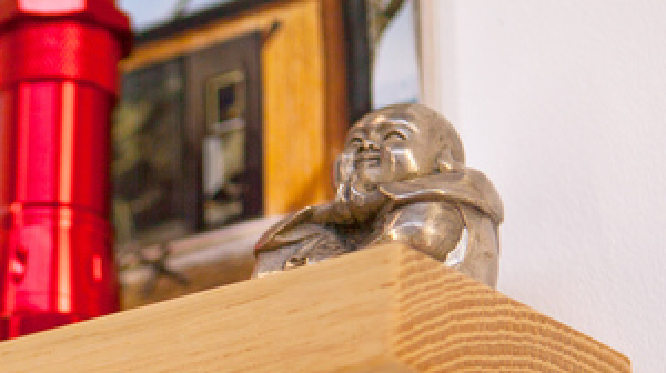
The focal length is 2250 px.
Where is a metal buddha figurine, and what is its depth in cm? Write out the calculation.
Location: (396, 200)
Edge pixels: (256, 243), (489, 180)
Size in pixels = sqrt((489 - 256)^2 + (243 - 180)^2) = 241 px
Physical size: about 5.1 cm
Depth = focal length * physical size / size in pixels = 2250 * 5.1 / 241 = 47.6 cm
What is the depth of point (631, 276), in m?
0.503
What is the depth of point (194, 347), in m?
0.458
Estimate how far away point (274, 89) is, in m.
0.558
